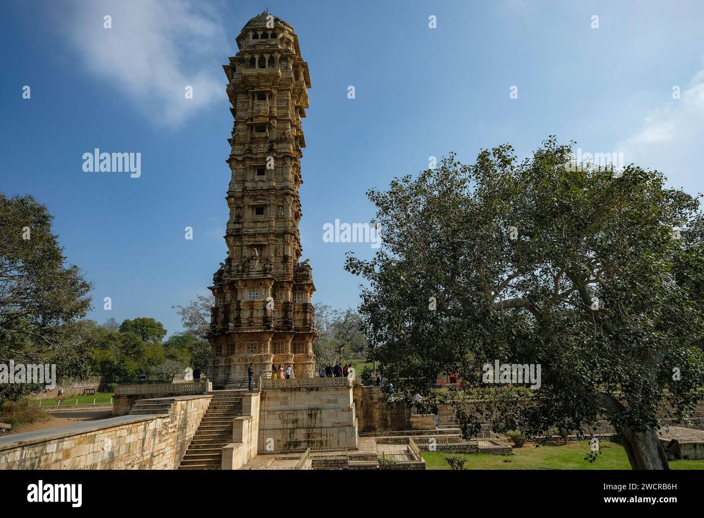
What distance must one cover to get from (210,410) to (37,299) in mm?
12185

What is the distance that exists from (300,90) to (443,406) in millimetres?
29853

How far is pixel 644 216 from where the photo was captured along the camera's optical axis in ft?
41.8

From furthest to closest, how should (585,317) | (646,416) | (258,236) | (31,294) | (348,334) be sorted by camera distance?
(348,334) > (258,236) > (31,294) > (585,317) > (646,416)

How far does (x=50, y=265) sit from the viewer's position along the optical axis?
2584cm

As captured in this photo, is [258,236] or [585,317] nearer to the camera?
[585,317]

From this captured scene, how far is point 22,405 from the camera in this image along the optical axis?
27438 mm

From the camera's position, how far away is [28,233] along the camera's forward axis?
24.9 metres

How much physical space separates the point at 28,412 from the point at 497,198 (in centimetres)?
3018

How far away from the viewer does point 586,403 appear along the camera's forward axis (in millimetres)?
11508

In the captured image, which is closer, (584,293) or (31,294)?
(584,293)

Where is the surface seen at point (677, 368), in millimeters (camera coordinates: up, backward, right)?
(-2882, -11352, 8602)

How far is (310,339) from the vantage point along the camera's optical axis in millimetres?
33469

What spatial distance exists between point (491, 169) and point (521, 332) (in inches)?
227

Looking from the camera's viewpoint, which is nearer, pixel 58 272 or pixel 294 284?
pixel 58 272

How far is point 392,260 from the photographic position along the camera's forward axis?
14.8 meters

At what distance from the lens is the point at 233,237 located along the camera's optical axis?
3347cm

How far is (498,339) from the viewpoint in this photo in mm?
11734

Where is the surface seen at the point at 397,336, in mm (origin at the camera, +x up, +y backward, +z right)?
(-2396, -13344, 1421)

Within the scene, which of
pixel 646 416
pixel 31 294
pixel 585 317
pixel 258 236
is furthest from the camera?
pixel 258 236

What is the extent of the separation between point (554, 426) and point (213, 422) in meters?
16.1

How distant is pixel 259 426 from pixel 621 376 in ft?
60.2

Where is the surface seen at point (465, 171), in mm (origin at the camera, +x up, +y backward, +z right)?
(3112, -15297, 4057)
